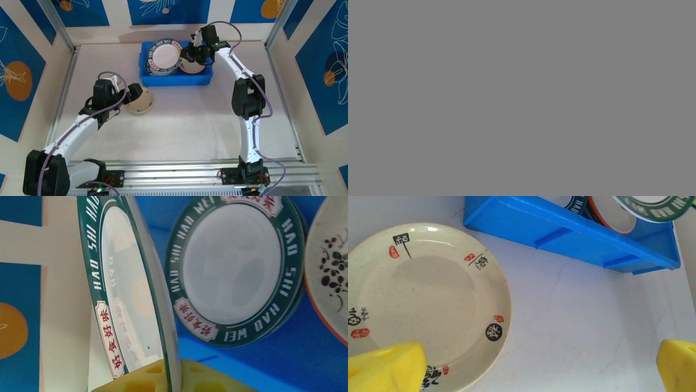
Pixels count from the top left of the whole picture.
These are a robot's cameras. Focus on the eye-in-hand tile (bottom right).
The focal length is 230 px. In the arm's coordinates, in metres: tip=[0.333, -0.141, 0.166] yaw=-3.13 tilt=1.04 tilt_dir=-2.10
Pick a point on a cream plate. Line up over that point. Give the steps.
Cream plate: pixel (425, 307)
Going straight down, the gripper lands at: (427, 357)
Error right in the image ~ -0.009 m
Error up in the image ~ 0.041 m
Image right, in the arm's axes = (cos(yaw), sin(yaw)) = (cos(-3.13), sin(-3.13)) = (-1.000, -0.012)
Image up, in the arm's axes = (-sin(yaw), cos(yaw)) = (0.012, -1.000)
Move = error right * image right + error up * image up = -0.009 * (-1.000, -0.012) + 0.041 * (0.012, -1.000) = (0.009, -0.041) m
New position = tip + move = (0.333, -0.141) + (0.009, -0.041) = (0.342, -0.182) m
Distance to move = sqrt(0.009**2 + (-0.041)**2) = 0.042 m
Lined up before moving (within 0.02 m)? 0.042 >= 0.02, so no
